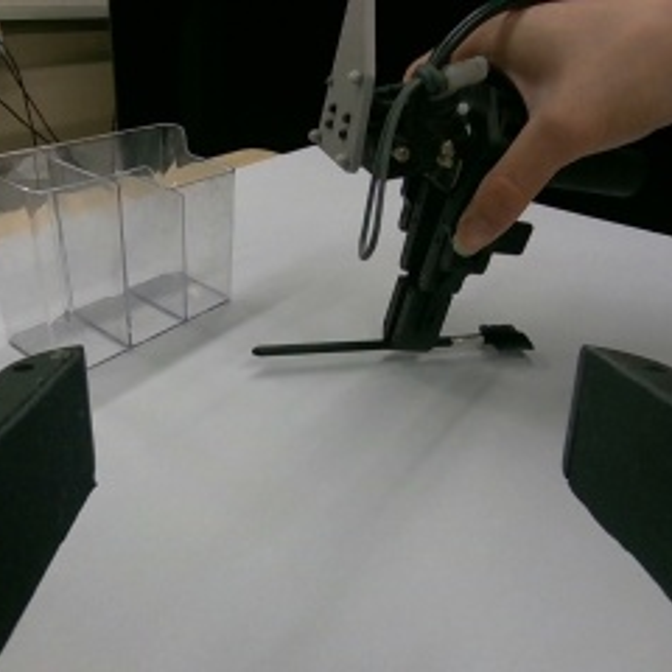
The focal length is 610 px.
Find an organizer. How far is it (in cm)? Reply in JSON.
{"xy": [107, 205], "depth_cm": 28.7}
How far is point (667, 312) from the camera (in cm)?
42.3
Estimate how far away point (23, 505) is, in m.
0.075
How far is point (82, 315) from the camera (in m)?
0.302
